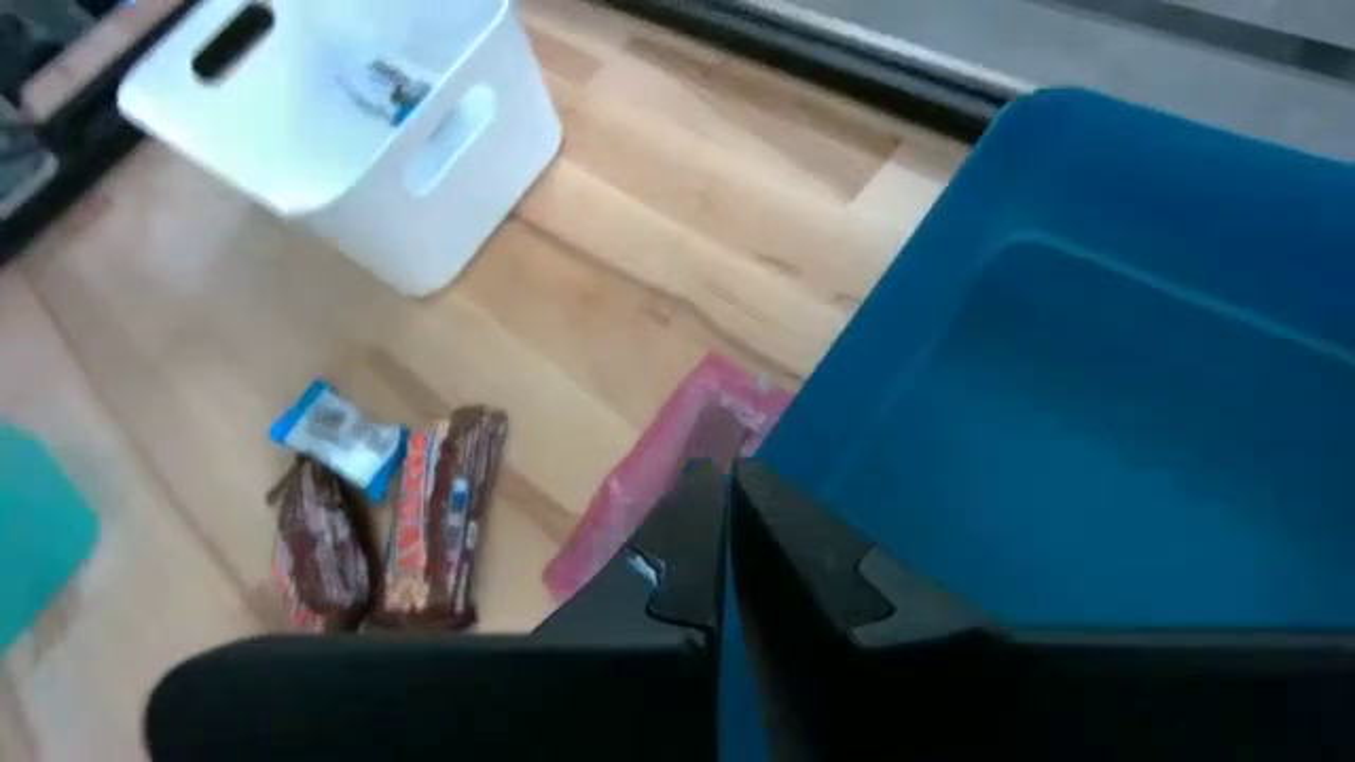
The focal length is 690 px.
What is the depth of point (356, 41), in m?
0.412
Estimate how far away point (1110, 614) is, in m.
0.212
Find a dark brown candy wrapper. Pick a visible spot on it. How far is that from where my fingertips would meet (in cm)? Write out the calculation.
Where the fingertips would meet: pixel (743, 495), depth ≈ 10.9 cm
Dark brown candy wrapper: pixel (454, 456), depth ≈ 27.0 cm
Forward = object depth - fingertip depth = 27.0 - 10.9 = 16.1 cm
Right of the fingertips ≈ -9.7 cm
Down from the fingertips ≈ 1.2 cm
Total distance = sqrt(forward^2 + right^2 + down^2) = sqrt(16.1^2 + (-9.7)^2 + 1.2^2) = 18.8 cm
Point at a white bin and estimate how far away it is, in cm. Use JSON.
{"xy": [403, 191], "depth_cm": 29.0}
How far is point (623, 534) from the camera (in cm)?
26.5
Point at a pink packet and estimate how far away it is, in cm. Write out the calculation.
Location: (716, 384)
Opposite edges: (553, 593), (754, 377)
Apparent size = sqrt((754 - 553)^2 + (593 - 377)^2) = 295 px
Physical size ≈ 11.4 cm
Distance = focal length * physical size / apparent size = 690 * 11.4 / 295 = 26.7 cm
